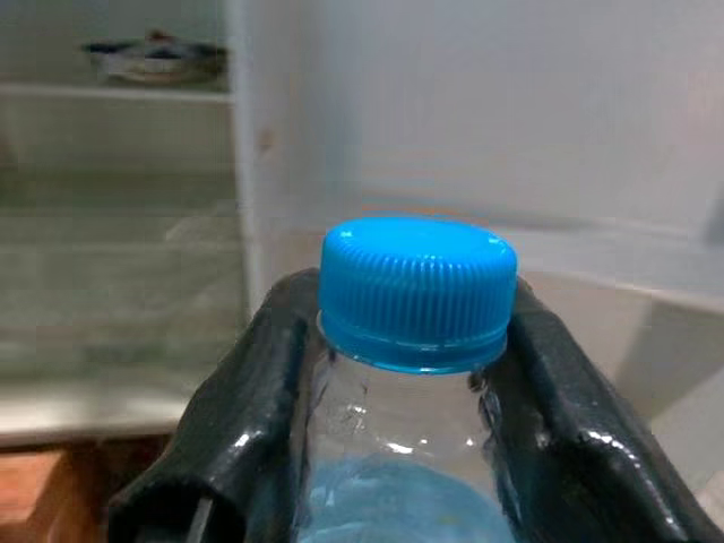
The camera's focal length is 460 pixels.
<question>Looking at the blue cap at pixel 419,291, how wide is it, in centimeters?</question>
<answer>2.9 cm</answer>
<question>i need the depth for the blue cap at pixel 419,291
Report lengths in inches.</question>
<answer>2.4 in</answer>
